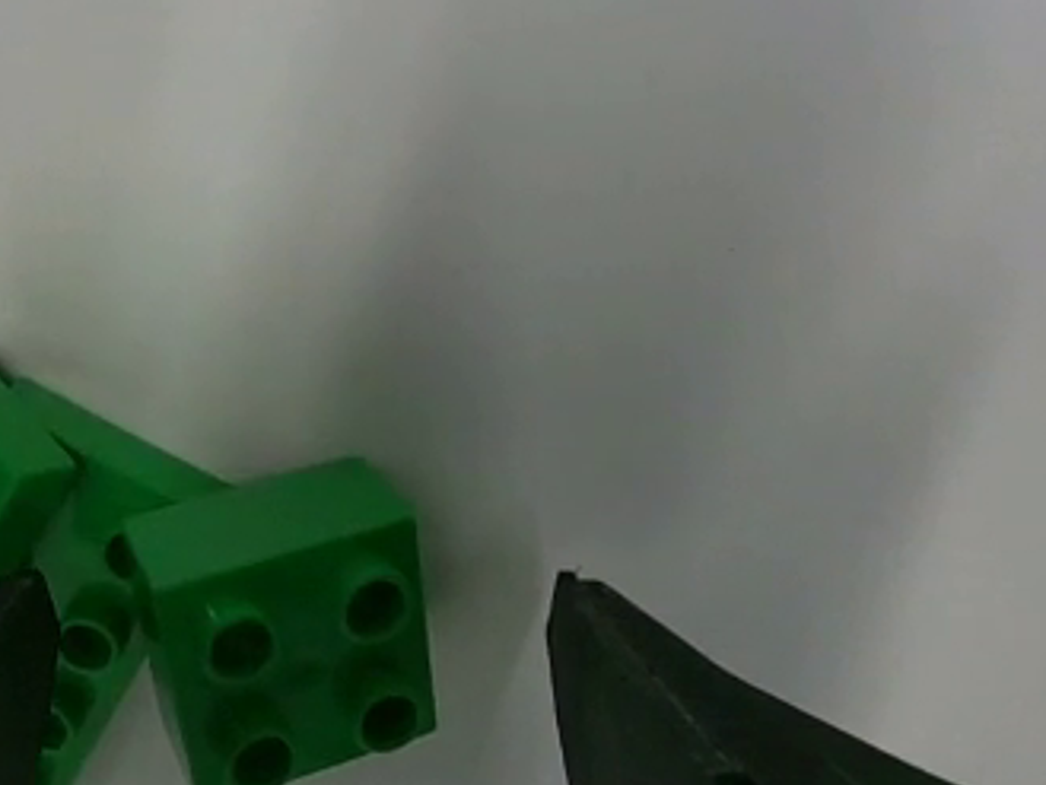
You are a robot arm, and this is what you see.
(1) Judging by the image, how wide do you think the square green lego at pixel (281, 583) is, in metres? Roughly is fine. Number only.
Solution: 0.03
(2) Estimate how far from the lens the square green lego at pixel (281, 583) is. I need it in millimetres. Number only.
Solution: 138
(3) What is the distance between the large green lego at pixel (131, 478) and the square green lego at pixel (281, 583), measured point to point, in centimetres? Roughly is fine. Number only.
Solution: 3
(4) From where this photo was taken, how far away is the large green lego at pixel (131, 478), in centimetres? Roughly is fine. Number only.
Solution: 15
